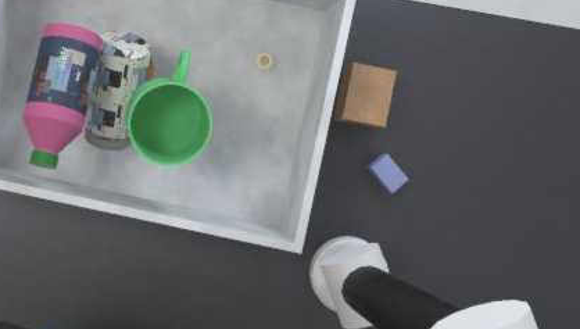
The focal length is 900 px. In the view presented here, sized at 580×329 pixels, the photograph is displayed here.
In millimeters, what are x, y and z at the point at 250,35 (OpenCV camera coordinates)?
(-50, -164, 1141)

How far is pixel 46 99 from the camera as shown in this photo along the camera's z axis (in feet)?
3.039

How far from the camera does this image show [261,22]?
114.2cm

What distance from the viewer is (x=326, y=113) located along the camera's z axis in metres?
0.986

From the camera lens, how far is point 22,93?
111.2 cm

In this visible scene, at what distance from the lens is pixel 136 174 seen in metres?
1.131

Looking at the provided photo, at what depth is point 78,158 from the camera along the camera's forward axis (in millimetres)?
1122

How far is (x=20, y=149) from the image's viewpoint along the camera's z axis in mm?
1113

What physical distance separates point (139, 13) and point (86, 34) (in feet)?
0.601

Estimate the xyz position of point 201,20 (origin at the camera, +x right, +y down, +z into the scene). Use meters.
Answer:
(-0.112, -0.184, 1.134)

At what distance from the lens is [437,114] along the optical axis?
117.3 cm
